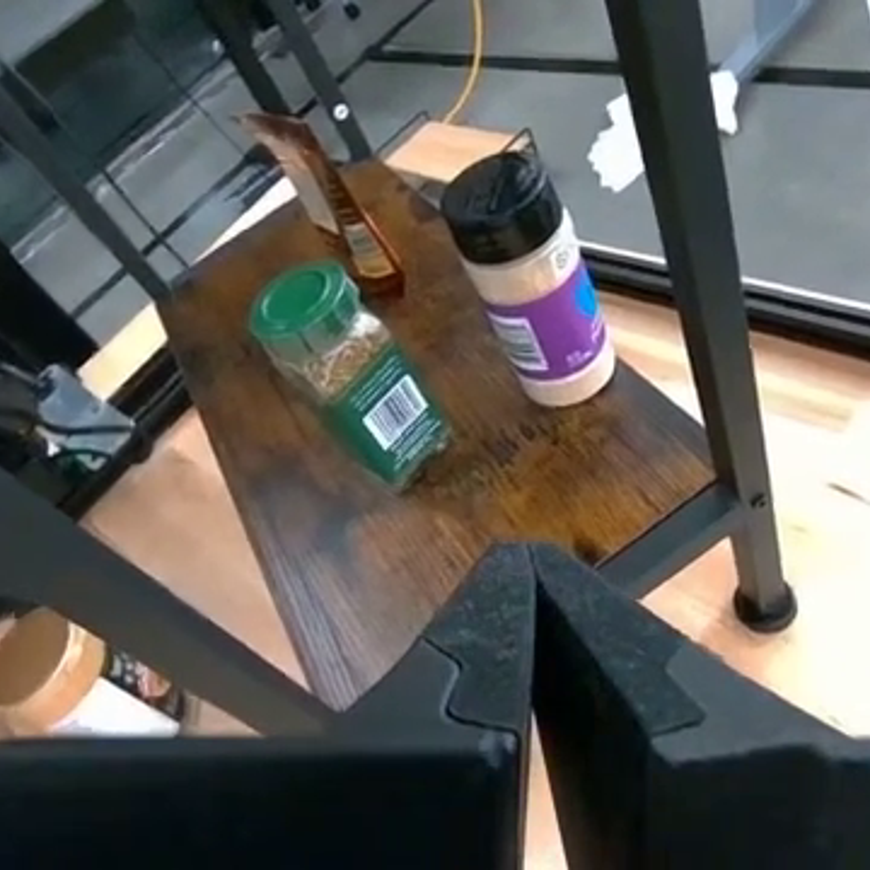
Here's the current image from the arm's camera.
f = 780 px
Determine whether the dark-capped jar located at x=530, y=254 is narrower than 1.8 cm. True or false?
false
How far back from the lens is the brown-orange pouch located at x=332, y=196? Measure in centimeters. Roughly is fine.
44 cm
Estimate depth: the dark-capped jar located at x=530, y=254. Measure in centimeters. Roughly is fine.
31 cm
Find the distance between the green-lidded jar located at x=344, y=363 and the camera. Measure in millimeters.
331 mm
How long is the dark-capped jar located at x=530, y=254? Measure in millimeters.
118 mm
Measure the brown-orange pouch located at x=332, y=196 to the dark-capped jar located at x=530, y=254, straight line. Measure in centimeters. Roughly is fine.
17 cm
